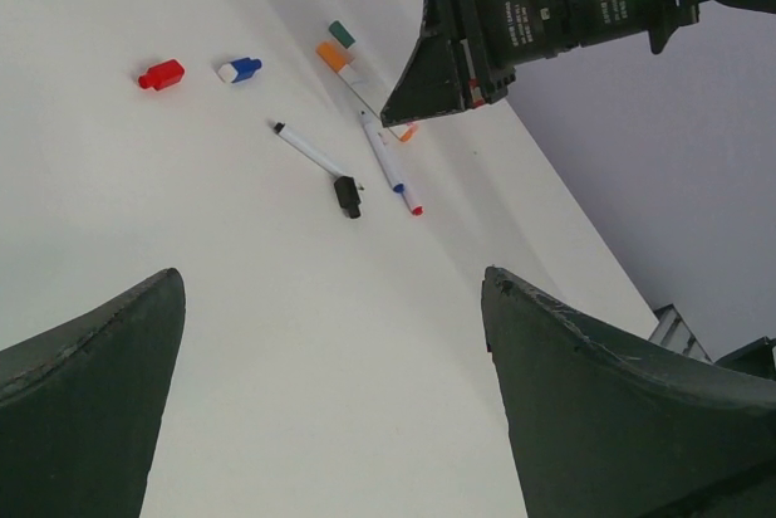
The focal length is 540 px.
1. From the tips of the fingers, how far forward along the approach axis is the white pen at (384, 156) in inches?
10.4in in the pointing direction.
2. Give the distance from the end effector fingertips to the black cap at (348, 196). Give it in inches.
Approximately 10.5in.
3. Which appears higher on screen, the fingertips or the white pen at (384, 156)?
The white pen at (384, 156) is higher in the image.
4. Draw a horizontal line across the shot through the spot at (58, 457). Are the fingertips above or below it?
In the shot, the fingertips are above the spot at (58, 457).
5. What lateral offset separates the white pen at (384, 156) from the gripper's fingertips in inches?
Something like 1.7in right.
